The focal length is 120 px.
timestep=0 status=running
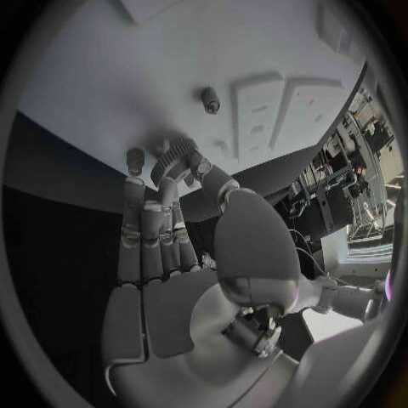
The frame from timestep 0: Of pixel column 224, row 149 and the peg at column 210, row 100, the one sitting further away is pixel column 224, row 149.
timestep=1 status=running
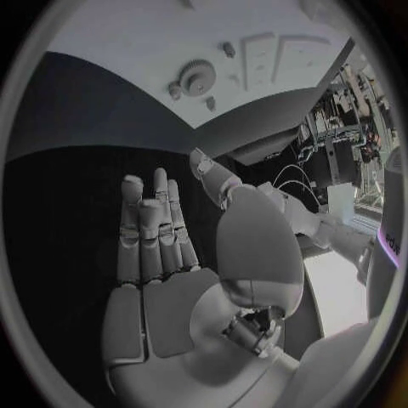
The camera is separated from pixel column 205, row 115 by 0.272 metres.
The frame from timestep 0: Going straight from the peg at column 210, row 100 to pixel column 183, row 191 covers 0.192 metres.
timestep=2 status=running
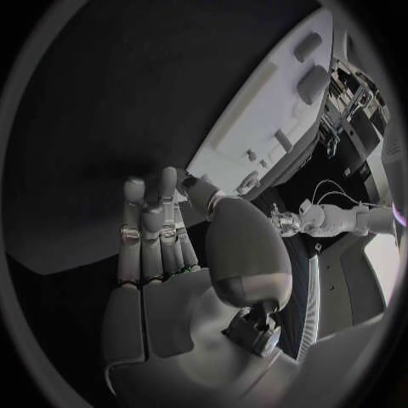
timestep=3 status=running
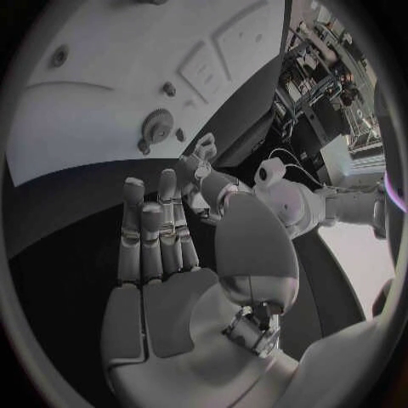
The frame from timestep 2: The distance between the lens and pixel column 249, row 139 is 0.150 metres.
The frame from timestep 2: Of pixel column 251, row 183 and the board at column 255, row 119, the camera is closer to the board at column 255, row 119.
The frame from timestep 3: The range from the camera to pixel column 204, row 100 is 0.197 metres.
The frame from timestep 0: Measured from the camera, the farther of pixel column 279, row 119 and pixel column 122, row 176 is pixel column 122, row 176.
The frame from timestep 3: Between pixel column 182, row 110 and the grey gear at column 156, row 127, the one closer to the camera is the grey gear at column 156, row 127.
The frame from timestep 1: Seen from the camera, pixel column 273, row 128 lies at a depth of 0.484 metres.
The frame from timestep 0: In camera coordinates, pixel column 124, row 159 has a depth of 0.124 metres.
